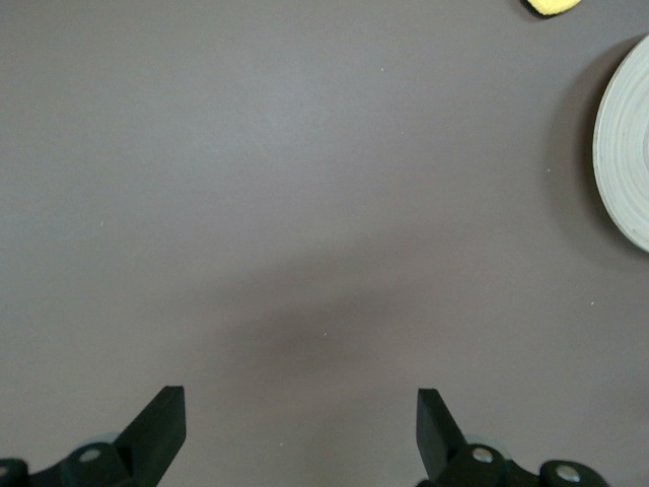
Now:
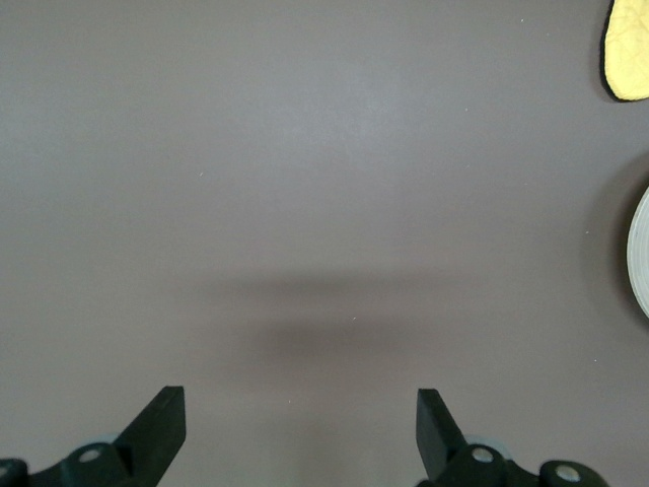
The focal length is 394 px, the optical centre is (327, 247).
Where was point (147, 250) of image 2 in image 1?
[66, 327]
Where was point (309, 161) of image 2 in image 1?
[223, 175]
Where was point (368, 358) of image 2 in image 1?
[353, 373]
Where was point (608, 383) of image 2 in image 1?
[612, 323]
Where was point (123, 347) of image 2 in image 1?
[72, 444]
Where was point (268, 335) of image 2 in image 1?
[234, 381]
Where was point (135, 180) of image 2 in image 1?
[25, 251]
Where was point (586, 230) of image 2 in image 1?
[548, 168]
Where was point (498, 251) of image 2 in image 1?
[460, 217]
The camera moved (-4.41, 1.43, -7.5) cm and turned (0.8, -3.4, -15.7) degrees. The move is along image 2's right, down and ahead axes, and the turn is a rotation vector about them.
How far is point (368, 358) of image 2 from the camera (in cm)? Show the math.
Same point in image 1: (353, 373)
Lens distortion: small
Without the rotation = (353, 373) rotated by (-0.8, 3.4, 15.7) degrees = (340, 385)
Disparity in x = 340 − 368 = -28 px
Pixels from centre = 340 − 327 = 13 px
Depth = (focal length × move right − pixels from centre × move ahead) ÷ disparity = (394 × (-4.41) − 13 × (-7.5)) ÷ (-28) = (-1737.54 − (-97.5)) ÷ (-28) = -1640.04 ÷ (-28) = 58.6 cm
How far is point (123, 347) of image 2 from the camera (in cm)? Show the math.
Same point in image 1: (72, 444)
Lens distortion: small
Without the rotation = (72, 444) rotated by (-0.8, 3.4, 15.7) degrees = (60, 372)
Disparity in x = 60 − 123 = -63 px
Pixels from centre = 60 − 327 = -267 px
Depth = (focal length × move right − pixels from centre × move ahead) ÷ disparity = (394 × (-4.41) − (-267) × (-7.5)) ÷ (-63) = (-1737.54 − 2002.5) ÷ (-63) = -3740.04 ÷ (-63) = 59.4 cm
